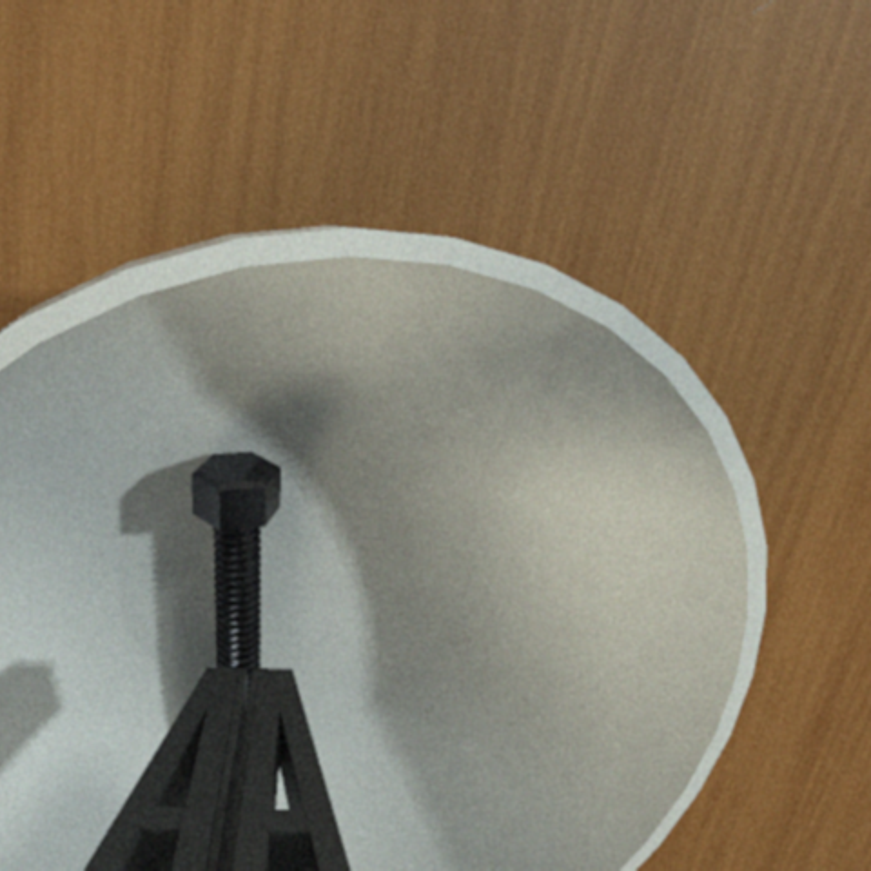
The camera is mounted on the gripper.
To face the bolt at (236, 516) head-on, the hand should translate 0 cm to the left and 2 cm up.
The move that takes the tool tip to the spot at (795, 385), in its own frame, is 10 cm to the right, 3 cm up and 6 cm forward.
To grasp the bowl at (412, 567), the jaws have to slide right.
